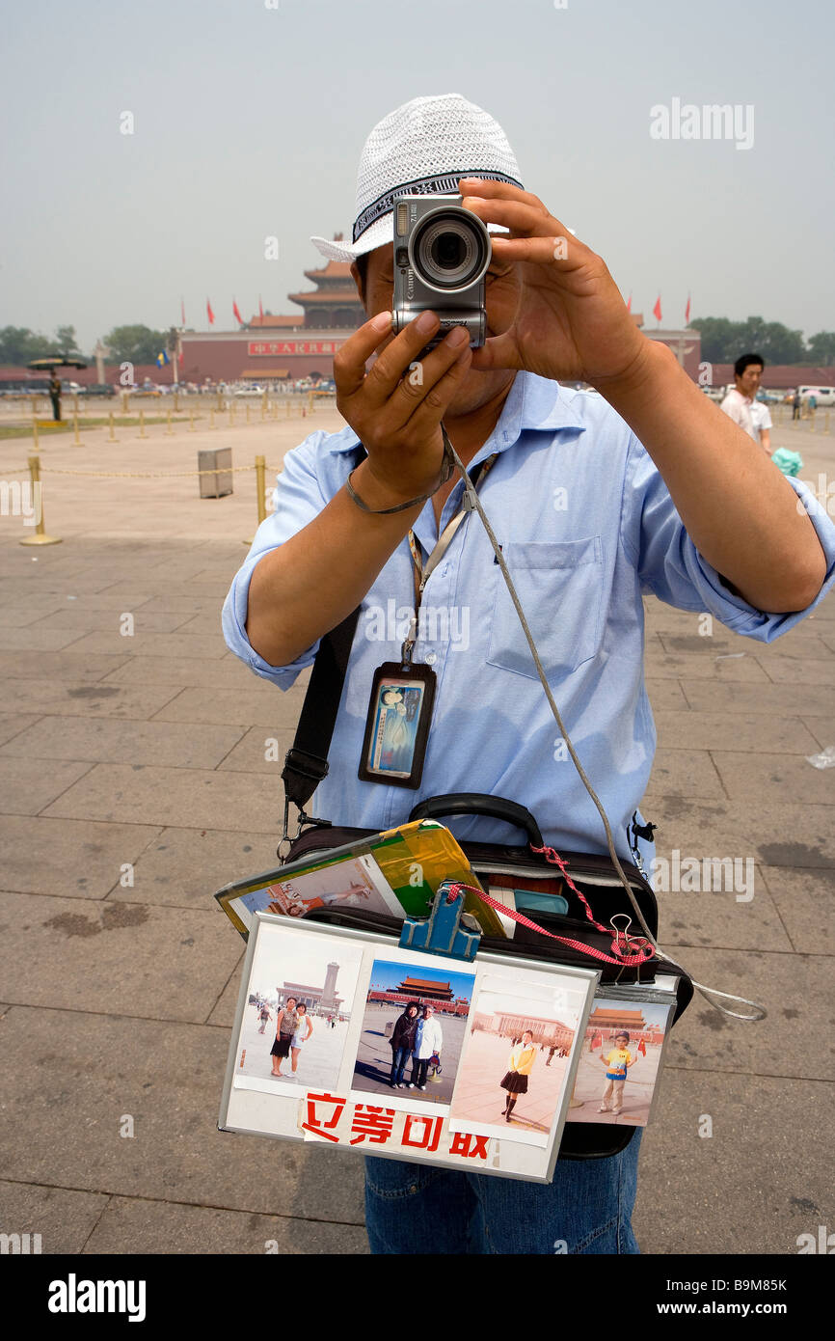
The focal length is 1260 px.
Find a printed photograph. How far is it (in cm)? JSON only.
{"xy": [323, 892], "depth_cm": 119.3}
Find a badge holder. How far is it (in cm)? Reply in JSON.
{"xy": [398, 721], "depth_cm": 128.3}
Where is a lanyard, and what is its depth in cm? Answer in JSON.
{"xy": [436, 560], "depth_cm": 128.9}
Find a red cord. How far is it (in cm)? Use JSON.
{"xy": [576, 944], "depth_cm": 116.4}
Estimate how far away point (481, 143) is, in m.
1.223
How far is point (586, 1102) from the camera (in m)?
1.201
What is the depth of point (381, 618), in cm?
131.3
